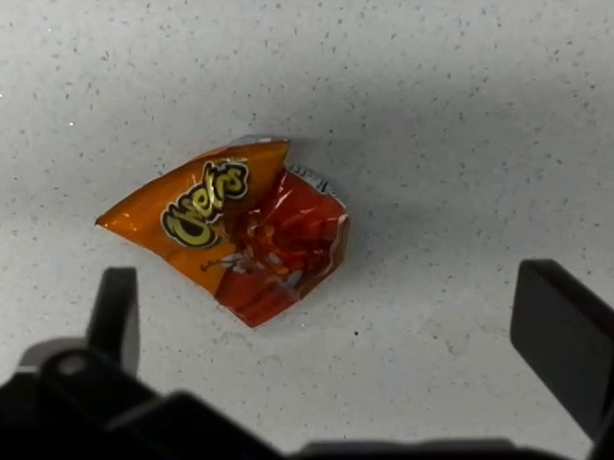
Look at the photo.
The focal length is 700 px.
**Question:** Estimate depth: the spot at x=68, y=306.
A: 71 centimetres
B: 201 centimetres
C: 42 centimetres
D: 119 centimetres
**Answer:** C

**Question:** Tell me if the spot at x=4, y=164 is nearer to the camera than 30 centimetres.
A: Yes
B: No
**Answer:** B

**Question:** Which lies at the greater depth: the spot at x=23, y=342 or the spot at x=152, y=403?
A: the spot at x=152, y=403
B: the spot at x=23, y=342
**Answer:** B

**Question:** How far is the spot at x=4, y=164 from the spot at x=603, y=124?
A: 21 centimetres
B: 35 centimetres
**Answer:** B

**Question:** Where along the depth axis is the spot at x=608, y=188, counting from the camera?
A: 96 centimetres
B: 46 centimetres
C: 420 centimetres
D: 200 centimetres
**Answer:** B

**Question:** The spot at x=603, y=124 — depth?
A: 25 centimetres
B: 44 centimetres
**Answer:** B

